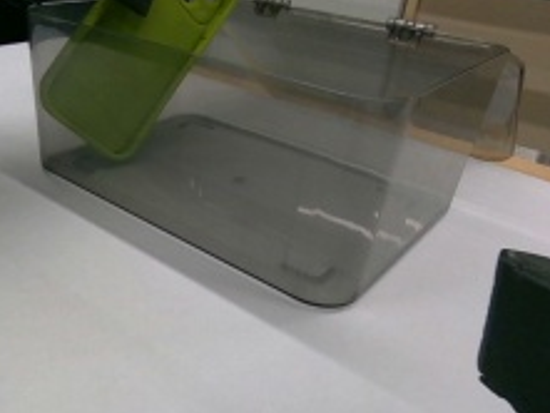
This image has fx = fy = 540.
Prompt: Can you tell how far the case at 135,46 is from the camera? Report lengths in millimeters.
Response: 253 millimeters

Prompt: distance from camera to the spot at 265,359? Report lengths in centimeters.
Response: 21.6 centimeters

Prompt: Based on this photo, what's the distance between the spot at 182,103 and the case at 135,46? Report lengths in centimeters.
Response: 3.7 centimeters

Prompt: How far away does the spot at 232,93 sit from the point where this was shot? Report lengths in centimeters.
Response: 23.4 centimeters

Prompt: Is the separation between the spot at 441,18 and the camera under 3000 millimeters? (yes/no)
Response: yes

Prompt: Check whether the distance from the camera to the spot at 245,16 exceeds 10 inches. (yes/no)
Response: yes

